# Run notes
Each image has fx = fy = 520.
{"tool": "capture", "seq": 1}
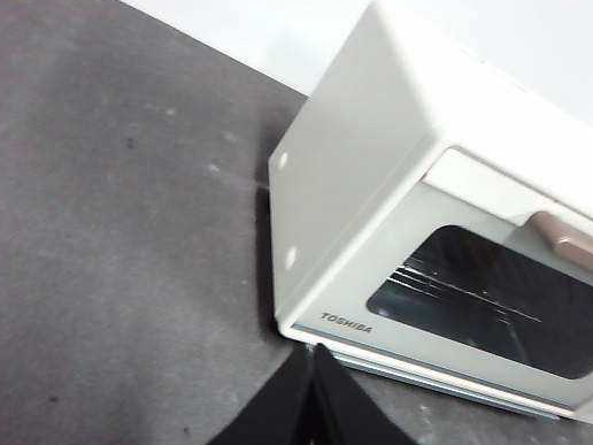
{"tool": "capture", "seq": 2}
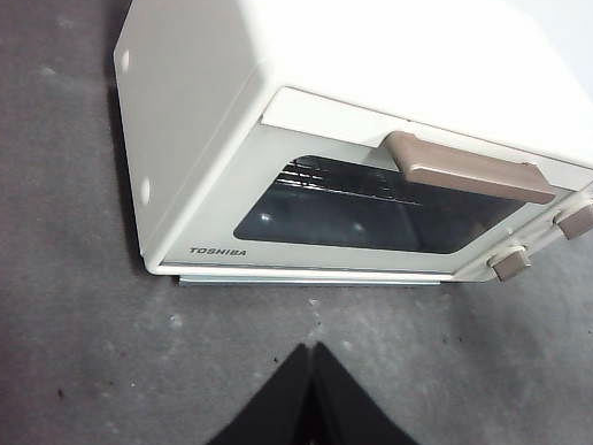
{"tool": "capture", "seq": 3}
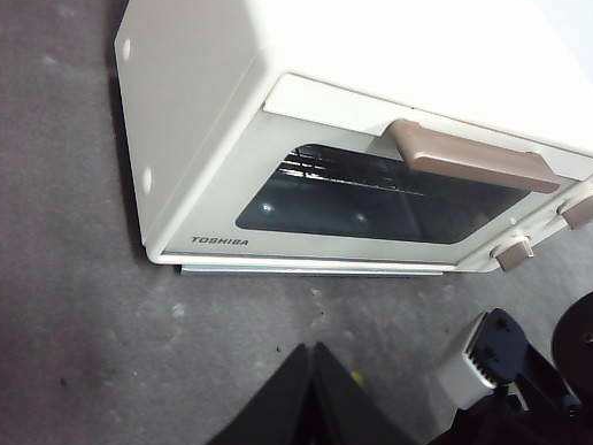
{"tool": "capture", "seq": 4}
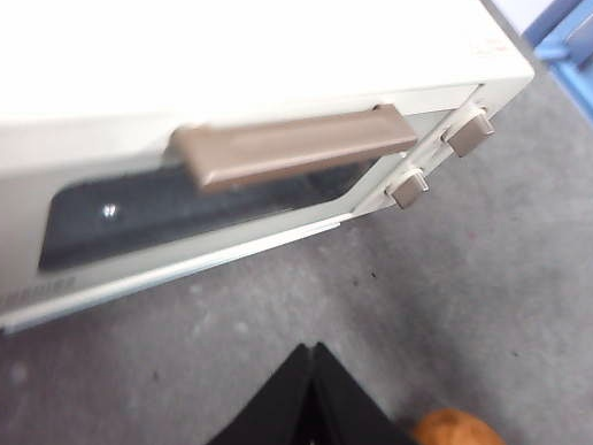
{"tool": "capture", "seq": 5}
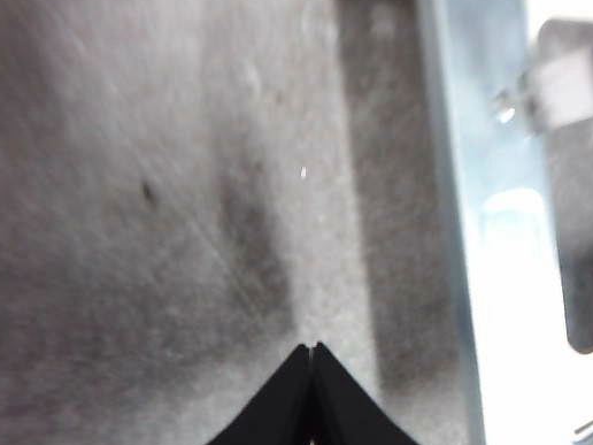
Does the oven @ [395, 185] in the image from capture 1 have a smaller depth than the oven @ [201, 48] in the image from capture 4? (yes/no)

No.

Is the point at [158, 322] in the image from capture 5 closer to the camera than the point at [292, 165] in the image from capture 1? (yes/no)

Yes.

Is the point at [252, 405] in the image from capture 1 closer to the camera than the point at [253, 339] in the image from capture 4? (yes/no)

Yes.

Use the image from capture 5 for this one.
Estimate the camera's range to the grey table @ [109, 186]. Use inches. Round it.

About 5 inches.

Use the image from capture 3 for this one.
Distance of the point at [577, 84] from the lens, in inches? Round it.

About 17 inches.

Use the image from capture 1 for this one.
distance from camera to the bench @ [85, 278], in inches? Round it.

About 13 inches.

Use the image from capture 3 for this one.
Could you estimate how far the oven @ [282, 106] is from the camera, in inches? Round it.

About 10 inches.

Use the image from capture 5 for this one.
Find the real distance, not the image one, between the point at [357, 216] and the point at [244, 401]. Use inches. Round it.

About 2 inches.

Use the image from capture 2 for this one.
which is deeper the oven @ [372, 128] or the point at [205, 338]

The point at [205, 338].

